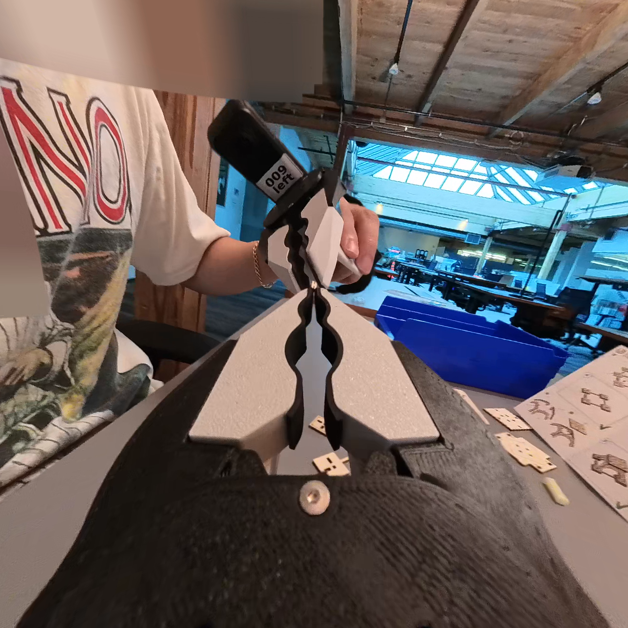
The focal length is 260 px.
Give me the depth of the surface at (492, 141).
roughly 14 feet

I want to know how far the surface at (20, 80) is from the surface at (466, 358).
roughly 2 feet

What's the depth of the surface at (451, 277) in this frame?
roughly 14 feet

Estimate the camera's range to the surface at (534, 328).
roughly 10 feet

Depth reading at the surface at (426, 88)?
roughly 13 feet

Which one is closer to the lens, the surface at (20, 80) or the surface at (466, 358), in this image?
the surface at (20, 80)

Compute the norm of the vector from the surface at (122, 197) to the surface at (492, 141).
roughly 19 feet

